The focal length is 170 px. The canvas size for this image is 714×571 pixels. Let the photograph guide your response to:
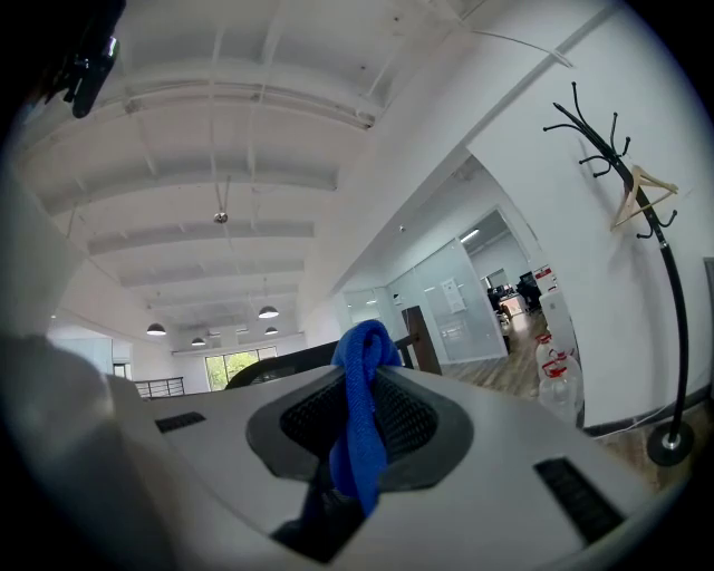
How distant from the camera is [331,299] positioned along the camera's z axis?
389.7 cm

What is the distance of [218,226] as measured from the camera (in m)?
2.718

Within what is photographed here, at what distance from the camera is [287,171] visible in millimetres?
2234

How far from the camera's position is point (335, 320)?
3.819 m

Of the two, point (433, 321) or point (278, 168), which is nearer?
point (278, 168)

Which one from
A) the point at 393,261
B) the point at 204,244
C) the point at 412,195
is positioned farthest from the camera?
the point at 393,261

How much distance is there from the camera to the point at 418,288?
3.830 m

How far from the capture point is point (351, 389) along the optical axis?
8.5 cm

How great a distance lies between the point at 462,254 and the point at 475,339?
1.617 m

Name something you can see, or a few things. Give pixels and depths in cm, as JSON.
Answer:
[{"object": "blue cloth", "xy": [362, 340], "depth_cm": 9.8}]

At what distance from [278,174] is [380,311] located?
148.86 inches

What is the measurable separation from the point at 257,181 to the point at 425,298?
3890mm

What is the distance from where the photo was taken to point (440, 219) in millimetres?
3109

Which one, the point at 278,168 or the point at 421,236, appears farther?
the point at 421,236

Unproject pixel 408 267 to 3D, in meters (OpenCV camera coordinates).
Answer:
(1.162, -0.381, 3.982)

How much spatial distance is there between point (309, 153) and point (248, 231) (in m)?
1.999

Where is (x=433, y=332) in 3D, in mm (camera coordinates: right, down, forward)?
(1630, 1127, 3538)

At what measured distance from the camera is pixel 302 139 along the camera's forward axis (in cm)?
185.0
